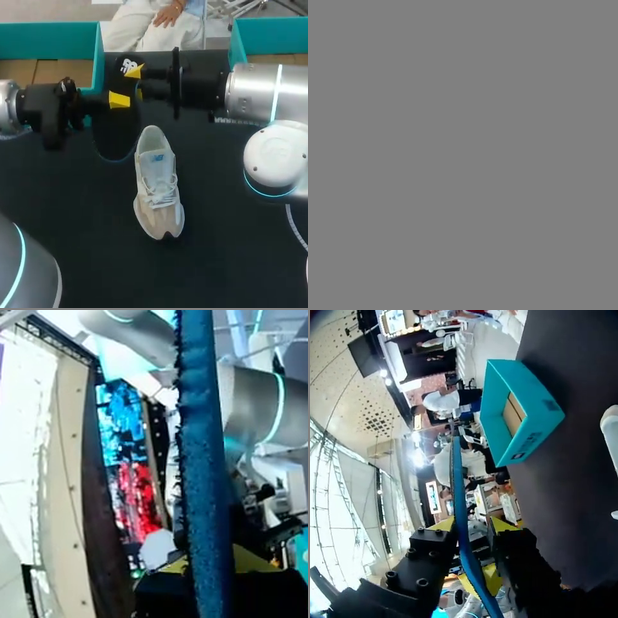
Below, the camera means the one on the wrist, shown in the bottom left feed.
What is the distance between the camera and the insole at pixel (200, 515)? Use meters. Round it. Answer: Close to 0.06 m.
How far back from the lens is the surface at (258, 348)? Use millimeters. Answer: About 1515 mm from the camera.
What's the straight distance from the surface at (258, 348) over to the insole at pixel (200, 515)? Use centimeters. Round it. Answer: About 179 cm.
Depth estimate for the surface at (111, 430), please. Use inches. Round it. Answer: 265 in, roughly.
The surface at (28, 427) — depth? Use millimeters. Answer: It's 5045 mm away.
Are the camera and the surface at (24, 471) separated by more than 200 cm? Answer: Yep.
